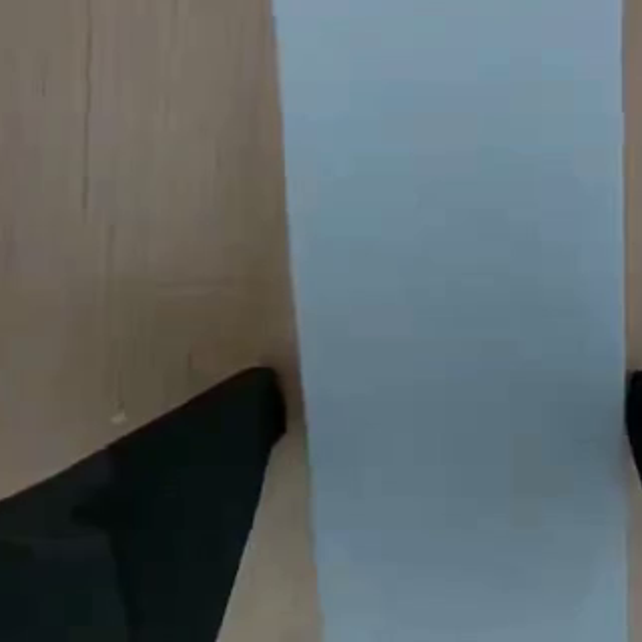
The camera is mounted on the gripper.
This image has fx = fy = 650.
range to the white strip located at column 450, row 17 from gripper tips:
5.9 centimeters.
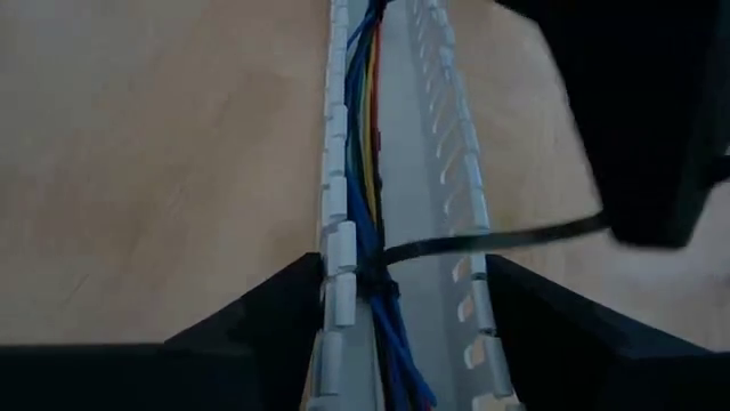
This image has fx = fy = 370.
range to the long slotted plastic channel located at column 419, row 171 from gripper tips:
7.3 centimeters.
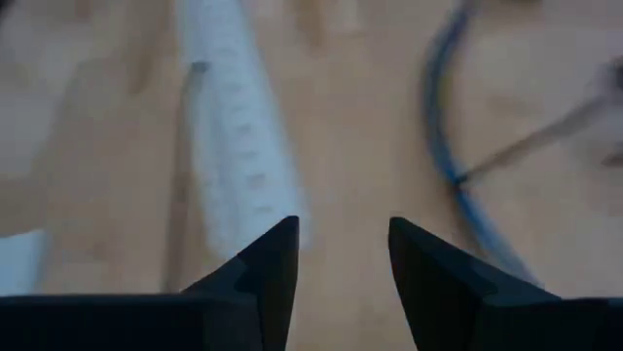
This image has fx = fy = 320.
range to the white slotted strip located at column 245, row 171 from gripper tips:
16.2 centimeters.
